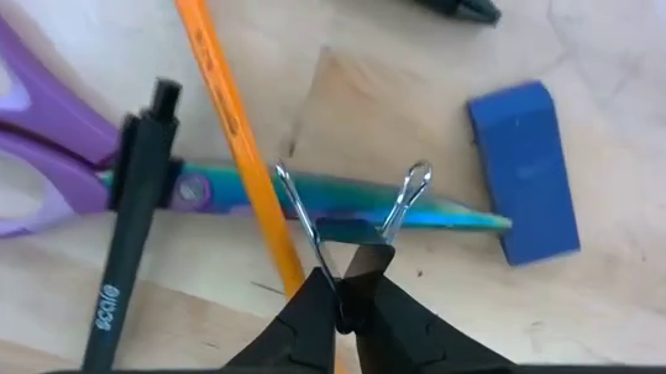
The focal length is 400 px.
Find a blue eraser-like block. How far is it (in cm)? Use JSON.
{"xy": [514, 112], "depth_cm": 10.6}
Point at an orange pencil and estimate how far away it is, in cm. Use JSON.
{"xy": [200, 35], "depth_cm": 10.5}
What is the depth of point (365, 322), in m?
0.09
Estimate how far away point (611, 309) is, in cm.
12.5
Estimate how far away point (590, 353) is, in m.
0.13
